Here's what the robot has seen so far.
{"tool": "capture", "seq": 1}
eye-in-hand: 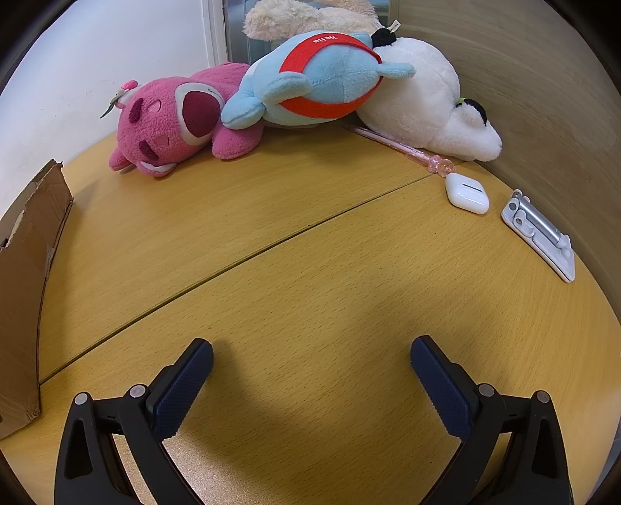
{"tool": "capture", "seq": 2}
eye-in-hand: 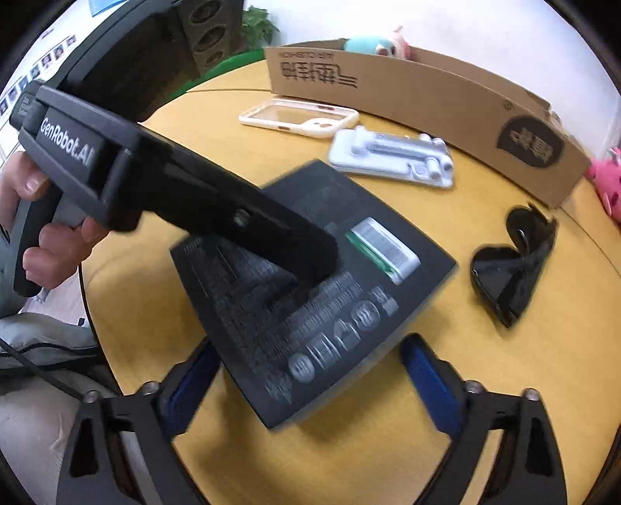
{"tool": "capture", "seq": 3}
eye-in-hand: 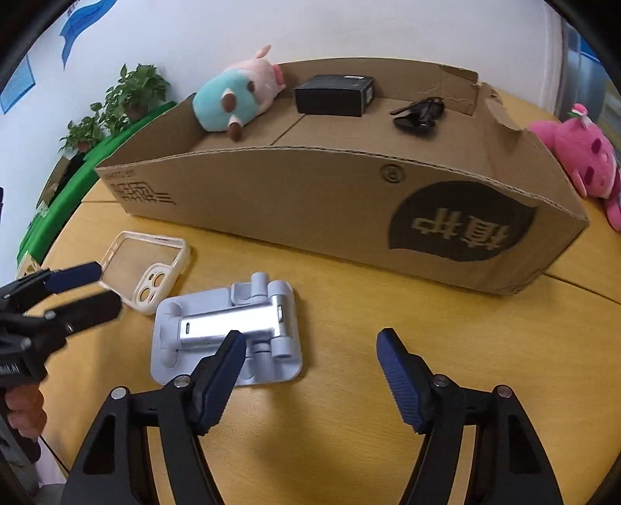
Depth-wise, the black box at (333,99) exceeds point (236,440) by 15.7 cm.
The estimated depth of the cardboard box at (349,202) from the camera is 10.8 cm.
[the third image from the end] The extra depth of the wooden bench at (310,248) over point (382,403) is 5.7 cm.
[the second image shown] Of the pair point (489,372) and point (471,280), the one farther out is point (471,280).
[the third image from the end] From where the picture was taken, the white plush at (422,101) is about 17.2 cm away.
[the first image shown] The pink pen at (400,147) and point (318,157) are 9.6 cm apart.
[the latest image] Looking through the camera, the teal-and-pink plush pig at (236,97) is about 24.6 cm away.
